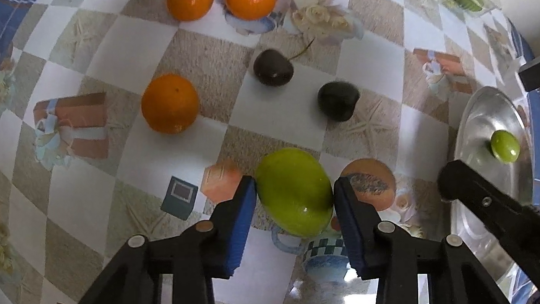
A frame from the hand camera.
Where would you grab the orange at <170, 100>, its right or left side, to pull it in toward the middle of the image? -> Right.
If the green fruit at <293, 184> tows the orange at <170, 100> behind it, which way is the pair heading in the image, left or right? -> Right.
